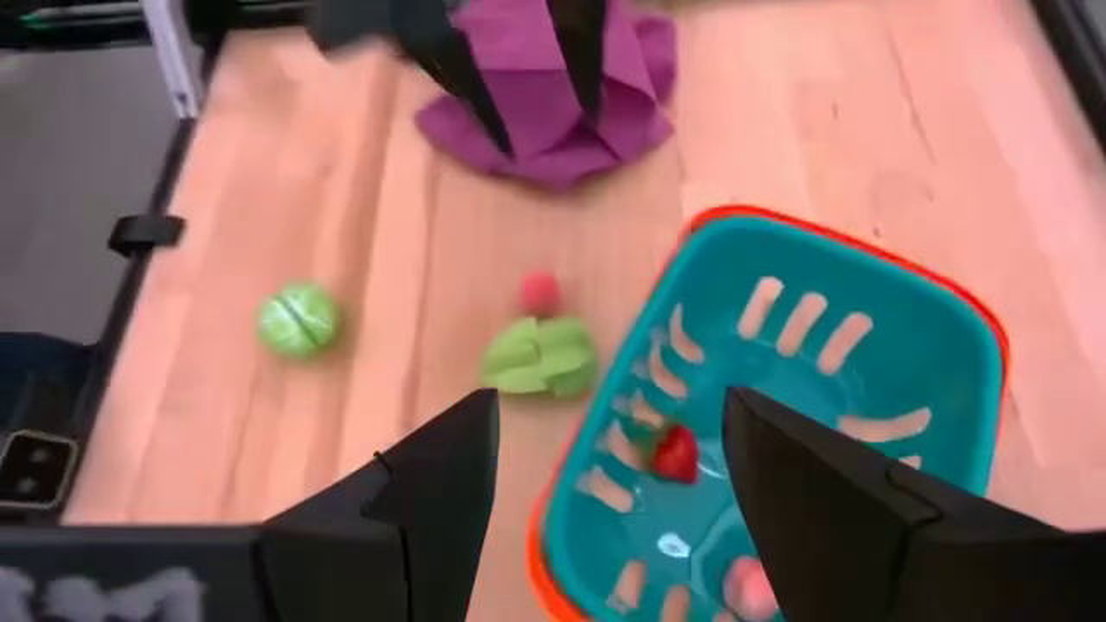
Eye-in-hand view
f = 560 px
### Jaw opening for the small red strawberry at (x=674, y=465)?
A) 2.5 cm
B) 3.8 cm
A

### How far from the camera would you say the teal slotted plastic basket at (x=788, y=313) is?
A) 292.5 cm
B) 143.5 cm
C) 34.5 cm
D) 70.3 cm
C

